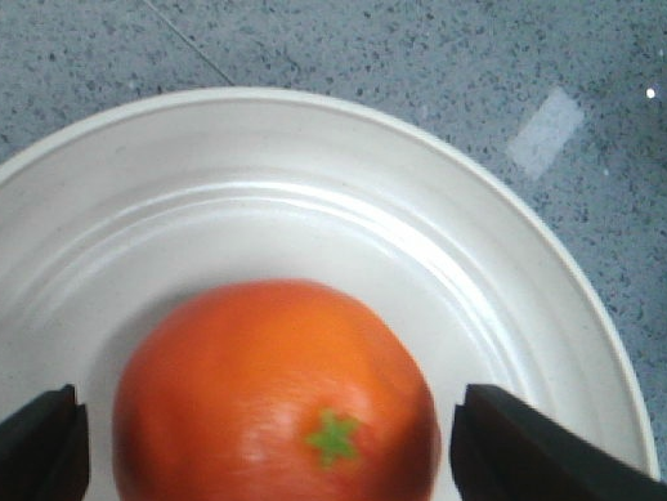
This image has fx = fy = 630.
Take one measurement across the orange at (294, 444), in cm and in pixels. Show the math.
Actual size ≈ 6.4 cm
Endpoints: (115, 462), (437, 430)
Apparent size = sqrt((437 - 115)^2 + (462 - 430)^2) = 324 px
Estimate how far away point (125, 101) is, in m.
0.186
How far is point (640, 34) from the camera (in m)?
0.245
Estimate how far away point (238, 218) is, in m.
0.184
